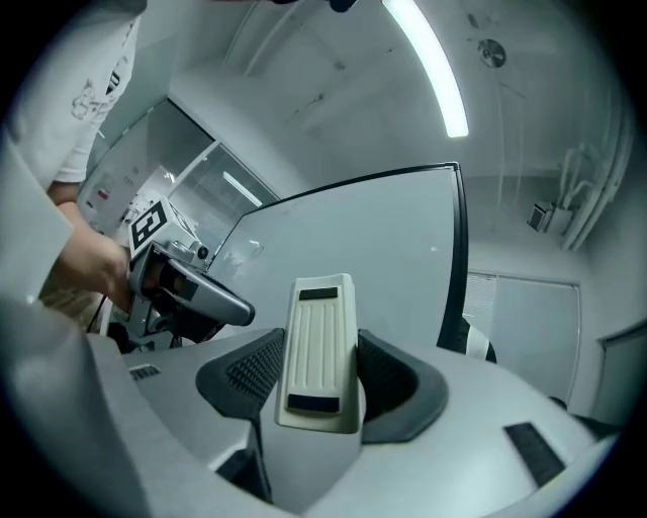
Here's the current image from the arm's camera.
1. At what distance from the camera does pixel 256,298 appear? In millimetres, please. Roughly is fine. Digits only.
384
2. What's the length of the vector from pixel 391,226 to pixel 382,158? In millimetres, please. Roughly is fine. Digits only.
2481
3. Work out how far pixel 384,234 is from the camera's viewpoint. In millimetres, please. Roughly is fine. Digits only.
260
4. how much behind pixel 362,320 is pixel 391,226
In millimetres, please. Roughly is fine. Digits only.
54
